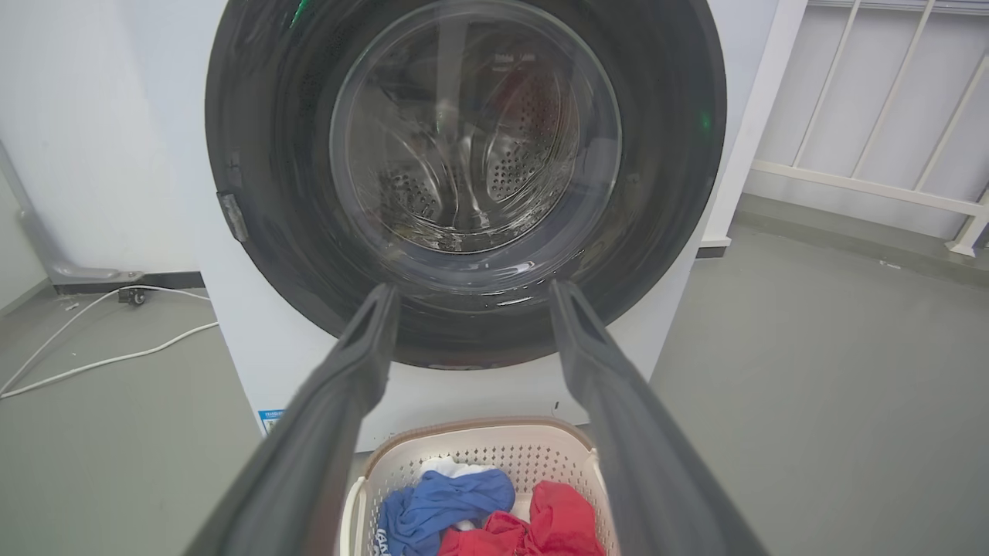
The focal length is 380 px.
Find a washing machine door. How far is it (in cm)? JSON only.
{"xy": [664, 154], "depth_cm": 39.3}
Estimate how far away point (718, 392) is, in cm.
77.7
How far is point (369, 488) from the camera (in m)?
0.447
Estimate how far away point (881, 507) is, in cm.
56.6
